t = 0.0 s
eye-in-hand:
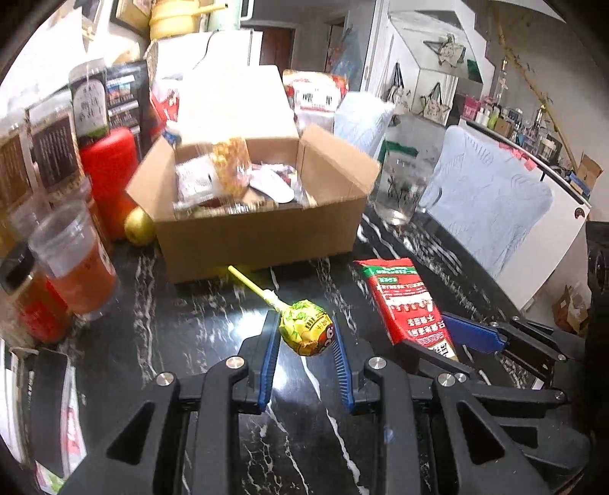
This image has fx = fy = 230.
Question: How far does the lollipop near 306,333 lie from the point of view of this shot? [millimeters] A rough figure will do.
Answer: 102mm.

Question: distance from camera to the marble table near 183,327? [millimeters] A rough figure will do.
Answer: 203mm.

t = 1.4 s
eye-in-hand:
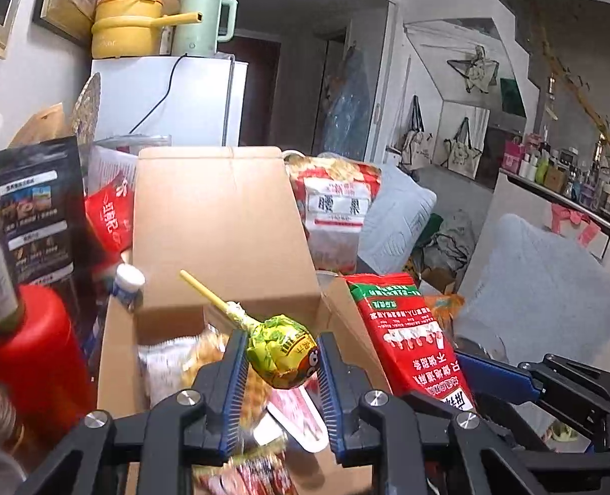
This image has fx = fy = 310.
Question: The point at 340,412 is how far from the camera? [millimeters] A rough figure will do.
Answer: 75mm.

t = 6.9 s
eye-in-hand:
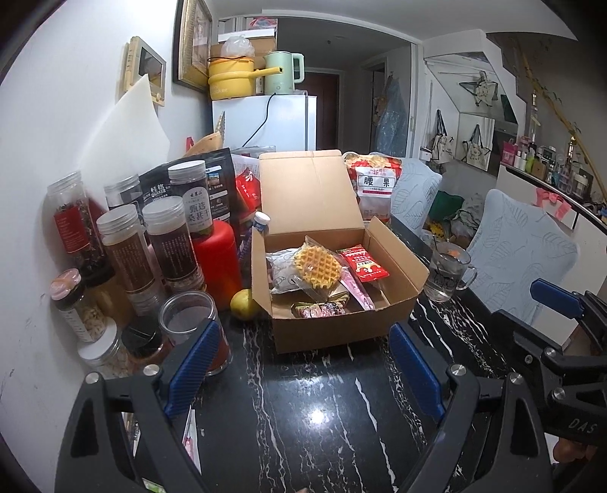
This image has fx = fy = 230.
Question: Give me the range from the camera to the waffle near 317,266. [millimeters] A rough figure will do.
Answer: 413mm.

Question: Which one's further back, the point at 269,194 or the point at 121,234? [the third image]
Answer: The point at 269,194.

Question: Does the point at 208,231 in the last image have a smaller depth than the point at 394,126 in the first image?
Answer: Yes.

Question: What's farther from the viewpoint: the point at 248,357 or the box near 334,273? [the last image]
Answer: The box near 334,273.

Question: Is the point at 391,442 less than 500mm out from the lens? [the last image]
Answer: Yes.

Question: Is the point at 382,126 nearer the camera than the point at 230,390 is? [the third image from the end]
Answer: No.

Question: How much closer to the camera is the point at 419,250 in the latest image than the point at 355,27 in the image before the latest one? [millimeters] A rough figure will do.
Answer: 1388mm.

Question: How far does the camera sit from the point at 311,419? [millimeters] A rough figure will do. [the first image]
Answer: 157mm.

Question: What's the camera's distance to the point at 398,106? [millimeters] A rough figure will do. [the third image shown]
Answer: 1803mm.

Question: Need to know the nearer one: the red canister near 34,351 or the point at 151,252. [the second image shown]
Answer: The red canister near 34,351.

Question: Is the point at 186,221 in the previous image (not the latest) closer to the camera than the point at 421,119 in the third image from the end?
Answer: Yes.

